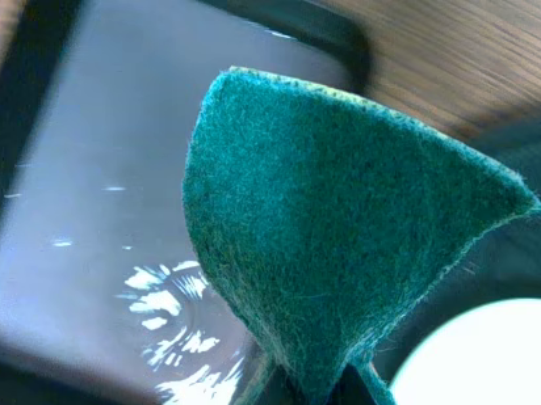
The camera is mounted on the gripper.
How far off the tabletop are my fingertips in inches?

To bring its tips level with the tabletop, the hand must descend 7.0 inches.

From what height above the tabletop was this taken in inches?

The camera is 10.7 inches above the tabletop.

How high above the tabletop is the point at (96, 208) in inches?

The point at (96, 208) is 0.0 inches above the tabletop.

